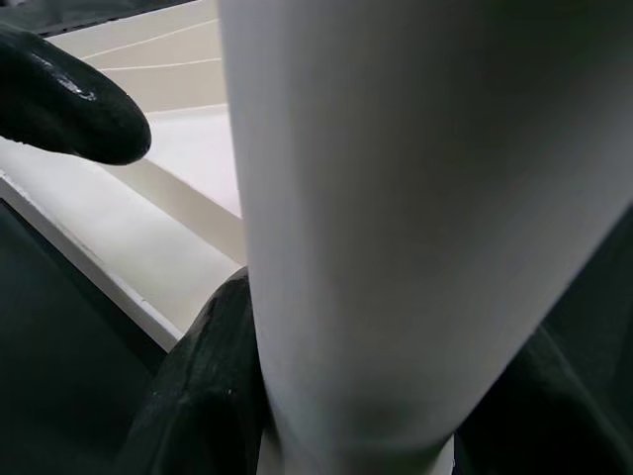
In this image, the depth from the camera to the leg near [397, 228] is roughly 4.9 cm.
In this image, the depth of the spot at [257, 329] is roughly 6.2 cm.
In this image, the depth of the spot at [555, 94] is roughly 4.0 cm.
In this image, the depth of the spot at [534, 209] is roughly 4.7 cm.
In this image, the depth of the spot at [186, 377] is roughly 5.8 cm.
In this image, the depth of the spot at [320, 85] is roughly 4.4 cm.
